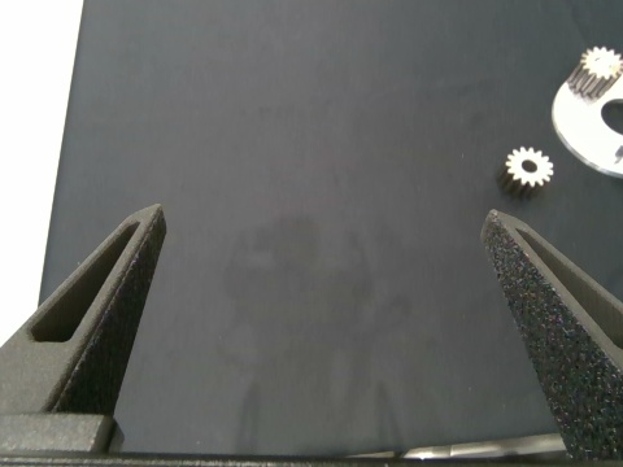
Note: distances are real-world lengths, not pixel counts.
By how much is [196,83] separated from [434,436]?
43.5 cm

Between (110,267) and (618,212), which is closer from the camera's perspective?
(110,267)

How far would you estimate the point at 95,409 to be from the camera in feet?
0.250

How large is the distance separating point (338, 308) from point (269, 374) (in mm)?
83

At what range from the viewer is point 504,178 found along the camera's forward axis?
0.415 meters

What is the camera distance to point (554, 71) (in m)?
0.483

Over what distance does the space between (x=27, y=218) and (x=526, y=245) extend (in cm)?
46.7

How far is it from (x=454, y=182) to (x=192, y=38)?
36.0 cm

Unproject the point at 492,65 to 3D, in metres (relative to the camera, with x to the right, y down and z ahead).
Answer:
(0.206, -0.192, 0.489)

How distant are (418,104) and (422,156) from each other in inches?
2.68

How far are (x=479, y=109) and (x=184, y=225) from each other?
336 mm

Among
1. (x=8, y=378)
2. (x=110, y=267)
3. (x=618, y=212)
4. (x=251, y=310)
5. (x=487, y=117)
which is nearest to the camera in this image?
(x=8, y=378)

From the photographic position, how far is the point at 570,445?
88 mm

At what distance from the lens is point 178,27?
0.524m

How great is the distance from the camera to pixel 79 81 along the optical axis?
1.614 ft

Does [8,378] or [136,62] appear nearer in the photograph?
[8,378]

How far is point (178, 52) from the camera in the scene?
507 mm

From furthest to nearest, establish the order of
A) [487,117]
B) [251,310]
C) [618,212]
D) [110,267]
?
[487,117] → [618,212] → [251,310] → [110,267]

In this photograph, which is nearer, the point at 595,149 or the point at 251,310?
the point at 251,310

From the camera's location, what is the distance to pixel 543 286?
0.098 meters

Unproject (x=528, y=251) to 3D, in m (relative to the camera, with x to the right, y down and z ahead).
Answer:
(0.054, 0.004, 0.107)

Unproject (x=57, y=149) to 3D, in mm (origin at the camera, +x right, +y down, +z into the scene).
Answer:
(-283, -93, 452)

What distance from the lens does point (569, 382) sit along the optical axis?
0.089 meters
